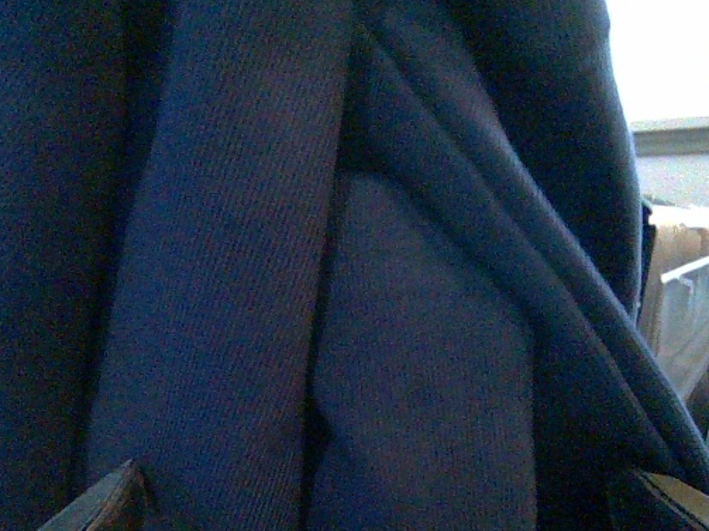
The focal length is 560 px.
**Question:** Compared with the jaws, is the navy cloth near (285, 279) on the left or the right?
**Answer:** left

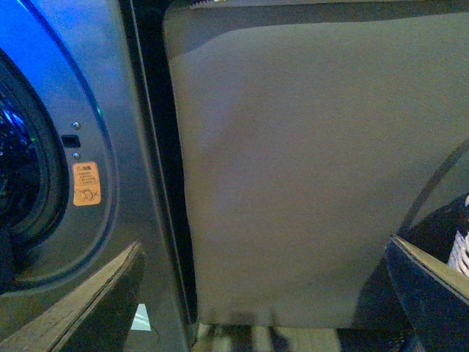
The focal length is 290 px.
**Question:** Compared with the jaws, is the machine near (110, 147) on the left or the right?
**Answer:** left

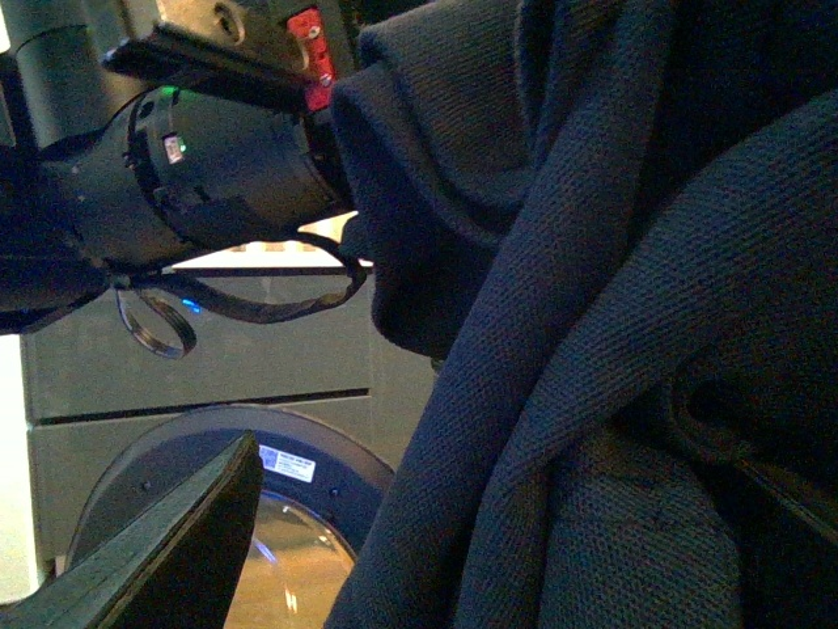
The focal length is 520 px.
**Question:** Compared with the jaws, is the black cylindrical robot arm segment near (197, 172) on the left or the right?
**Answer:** left

